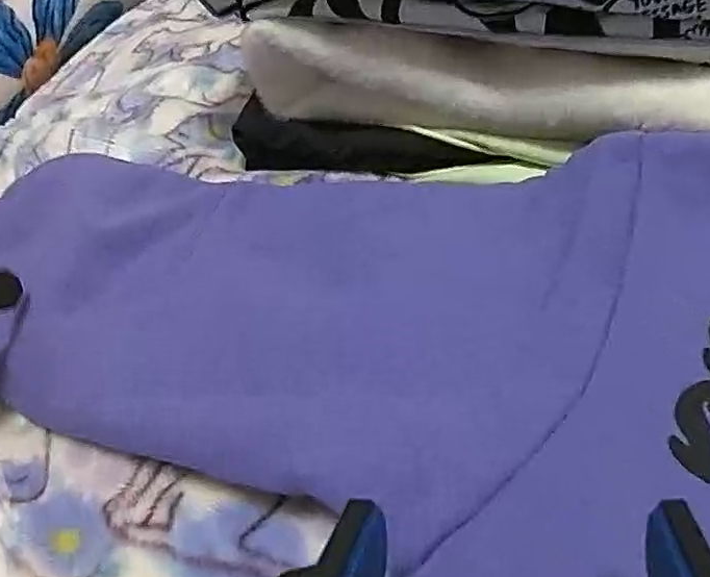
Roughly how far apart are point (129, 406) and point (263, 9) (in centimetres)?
20.3

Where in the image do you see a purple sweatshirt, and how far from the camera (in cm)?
[513, 340], 22.0 cm

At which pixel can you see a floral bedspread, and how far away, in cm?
(97, 570), 20.5 cm

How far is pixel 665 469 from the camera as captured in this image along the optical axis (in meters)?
0.173

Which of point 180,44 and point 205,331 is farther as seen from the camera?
point 180,44

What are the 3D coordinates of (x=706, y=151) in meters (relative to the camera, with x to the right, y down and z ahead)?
(0.148, -0.063, 0.242)

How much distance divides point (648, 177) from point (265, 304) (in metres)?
0.166

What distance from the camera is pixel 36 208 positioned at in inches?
13.30

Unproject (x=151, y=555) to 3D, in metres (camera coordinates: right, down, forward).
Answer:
(-0.077, 0.090, 0.206)

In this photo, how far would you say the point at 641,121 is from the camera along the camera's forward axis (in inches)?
10.14

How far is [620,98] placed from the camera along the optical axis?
0.852ft

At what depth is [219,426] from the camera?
0.697 feet

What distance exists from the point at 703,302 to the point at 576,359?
5.9 centimetres

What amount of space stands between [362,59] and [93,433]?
0.212 meters

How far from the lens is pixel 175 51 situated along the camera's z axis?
1.660 ft

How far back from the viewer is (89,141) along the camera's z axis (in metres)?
0.432

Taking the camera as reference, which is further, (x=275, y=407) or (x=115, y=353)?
(x=115, y=353)

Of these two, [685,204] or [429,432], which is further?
[685,204]

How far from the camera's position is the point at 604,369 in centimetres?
20.3
